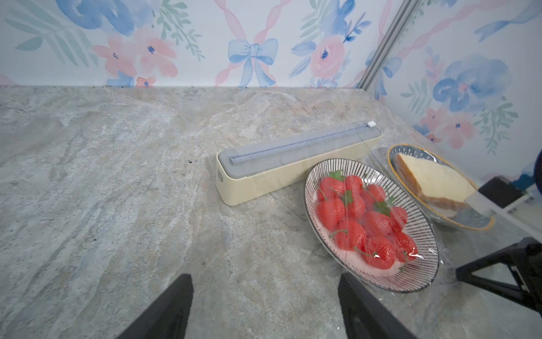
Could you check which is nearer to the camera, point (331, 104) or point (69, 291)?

point (69, 291)

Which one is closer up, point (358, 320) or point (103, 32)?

point (358, 320)

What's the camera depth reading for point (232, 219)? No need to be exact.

about 260 millimeters

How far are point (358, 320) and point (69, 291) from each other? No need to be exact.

about 247 millimeters

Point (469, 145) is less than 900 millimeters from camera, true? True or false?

true

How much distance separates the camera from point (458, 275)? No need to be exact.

about 286 millimeters

